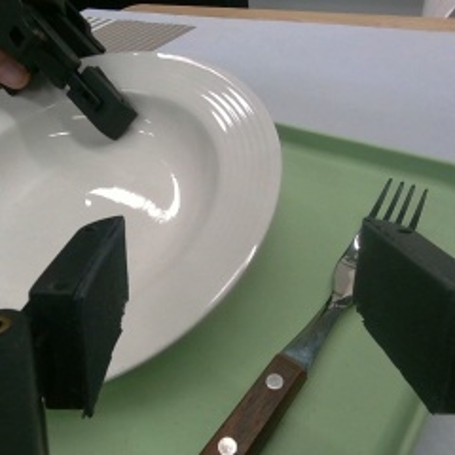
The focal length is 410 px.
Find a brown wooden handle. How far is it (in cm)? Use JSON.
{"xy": [241, 435], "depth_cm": 13.3}
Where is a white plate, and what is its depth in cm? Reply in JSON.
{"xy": [19, 175], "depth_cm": 25.0}
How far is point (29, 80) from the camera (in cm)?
25.4
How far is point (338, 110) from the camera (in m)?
0.299
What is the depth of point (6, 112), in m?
0.257
